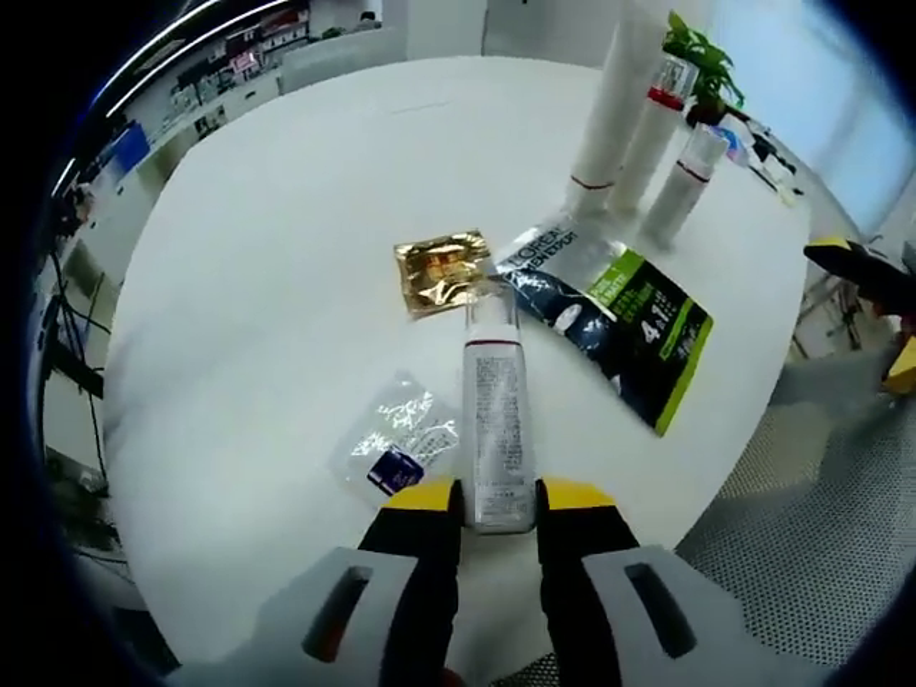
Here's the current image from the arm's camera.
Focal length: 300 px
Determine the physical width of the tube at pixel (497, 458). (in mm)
About 26 millimeters.

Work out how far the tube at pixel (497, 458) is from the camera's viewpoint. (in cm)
About 11.1 centimeters.

